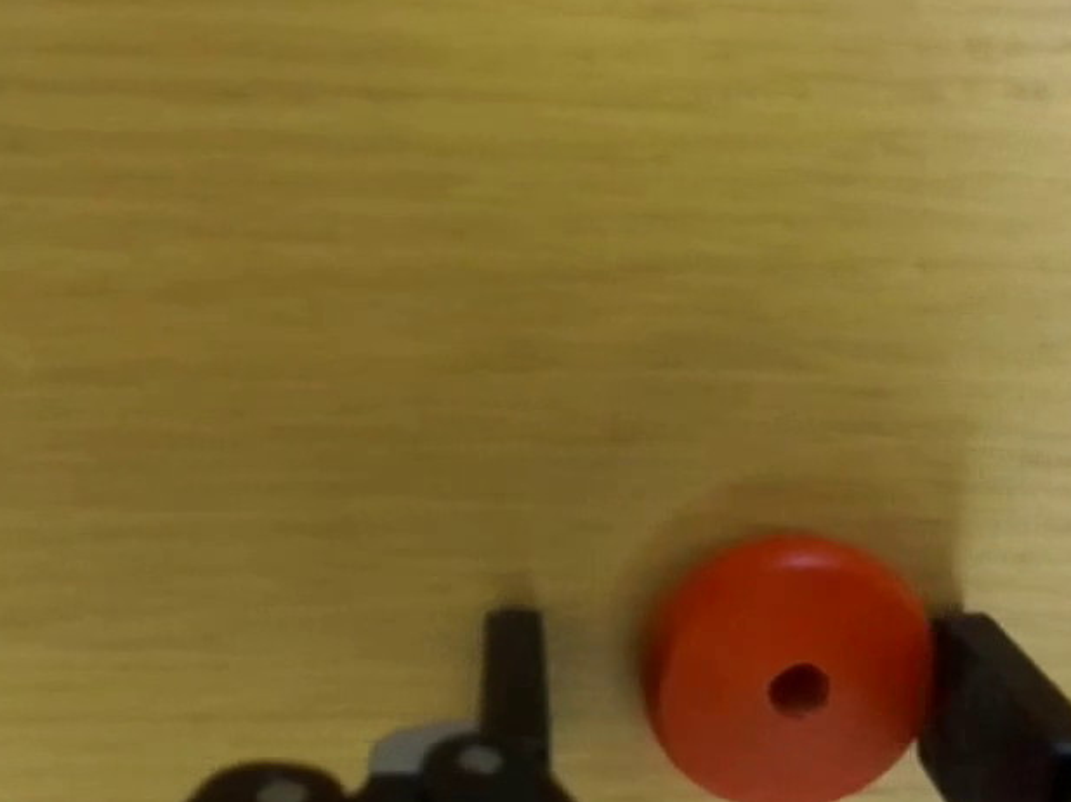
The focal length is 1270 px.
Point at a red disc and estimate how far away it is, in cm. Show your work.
Pixel: (788, 634)
Endpoints: (644, 671), (929, 671)
Apparent size = 929 - 644 = 285 px
Physical size: about 3.6 cm
Distance = focal length * physical size / apparent size = 1270 * 3.6 / 285 = 16.0 cm
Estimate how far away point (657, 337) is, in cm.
15.4
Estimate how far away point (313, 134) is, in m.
0.143
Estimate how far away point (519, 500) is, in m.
0.161
